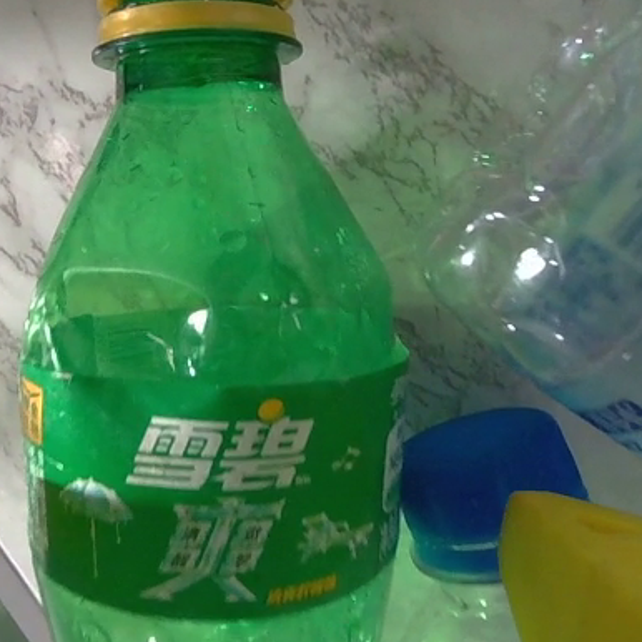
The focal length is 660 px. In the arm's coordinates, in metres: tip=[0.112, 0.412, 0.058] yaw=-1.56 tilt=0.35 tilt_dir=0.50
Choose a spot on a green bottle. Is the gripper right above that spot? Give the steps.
Green bottle: pixel (215, 356)
Spot straight below the gripper: (246, 522)
Error right in the picture ≈ -0.003 m
Error up in the picture ≈ 0.026 m
Picture right, in the arm's axes = (cos(yaw), sin(yaw)) = (cos(-1.56), sin(-1.56)) = (0.011, -1.000)
Picture up, in the arm's axes = (-sin(yaw), cos(yaw)) = (1.000, 0.011)
Move = error right × picture right + error up × picture up = -0.003 × (0.011, -1.000) + 0.026 × (1.000, 0.011) = (0.026, 0.003) m
New position = tip + move = (0.112, 0.412) + (0.026, 0.003) = (0.138, 0.415) m
Length of the move = √(0.026² + 0.003²) = 0.026 m
Lined up (within 0.02 m)? 0.026 ≥ 0.02, so no
